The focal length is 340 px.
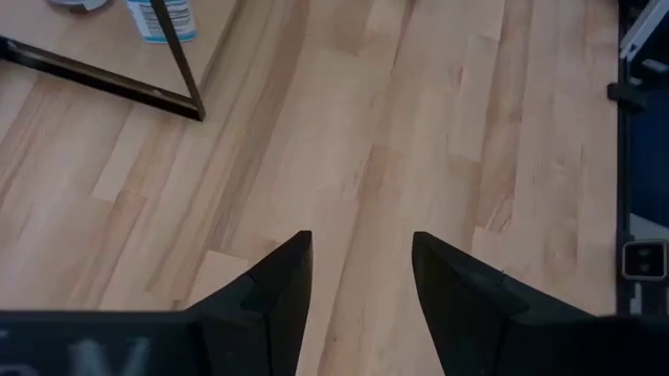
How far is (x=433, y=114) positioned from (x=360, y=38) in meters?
0.13

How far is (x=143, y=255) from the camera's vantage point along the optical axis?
31.5cm

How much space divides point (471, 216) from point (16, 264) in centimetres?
45.1

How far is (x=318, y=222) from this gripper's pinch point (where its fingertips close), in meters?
0.25

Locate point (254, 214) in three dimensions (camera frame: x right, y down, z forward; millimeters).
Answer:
(-84, 24, 345)

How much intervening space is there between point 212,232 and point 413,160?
0.23 metres

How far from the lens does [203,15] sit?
13.32 inches

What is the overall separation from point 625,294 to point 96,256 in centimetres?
58.1

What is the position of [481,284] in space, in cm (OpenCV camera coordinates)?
(3.0, 1.9, 7.0)

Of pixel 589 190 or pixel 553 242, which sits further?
pixel 589 190

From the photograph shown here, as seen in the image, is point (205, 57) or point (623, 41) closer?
point (205, 57)

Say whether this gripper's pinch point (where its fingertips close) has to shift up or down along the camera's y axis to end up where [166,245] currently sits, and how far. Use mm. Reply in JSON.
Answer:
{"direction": "down", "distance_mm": 33}

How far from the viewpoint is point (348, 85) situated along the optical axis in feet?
1.32

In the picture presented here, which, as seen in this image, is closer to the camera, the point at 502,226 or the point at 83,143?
the point at 83,143

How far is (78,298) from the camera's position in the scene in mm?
297

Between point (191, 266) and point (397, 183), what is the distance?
232mm

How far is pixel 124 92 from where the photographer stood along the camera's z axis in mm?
345

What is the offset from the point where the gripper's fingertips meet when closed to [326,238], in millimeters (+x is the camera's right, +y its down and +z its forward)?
(-20, 30, 244)

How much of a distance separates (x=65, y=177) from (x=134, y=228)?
0.08 meters

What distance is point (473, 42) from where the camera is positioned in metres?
0.46

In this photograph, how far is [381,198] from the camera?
37.6 cm

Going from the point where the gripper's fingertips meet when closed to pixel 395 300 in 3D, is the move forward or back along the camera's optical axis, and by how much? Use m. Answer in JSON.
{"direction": "forward", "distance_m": 0.243}

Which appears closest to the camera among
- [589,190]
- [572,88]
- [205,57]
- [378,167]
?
[205,57]

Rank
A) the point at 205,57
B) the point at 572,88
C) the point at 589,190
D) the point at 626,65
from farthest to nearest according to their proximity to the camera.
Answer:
1. the point at 626,65
2. the point at 572,88
3. the point at 589,190
4. the point at 205,57

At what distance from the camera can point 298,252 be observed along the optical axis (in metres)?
0.09

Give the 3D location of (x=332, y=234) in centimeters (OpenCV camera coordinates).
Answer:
(-0.4, 4.5, 35.6)

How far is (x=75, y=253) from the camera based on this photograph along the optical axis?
0.999ft
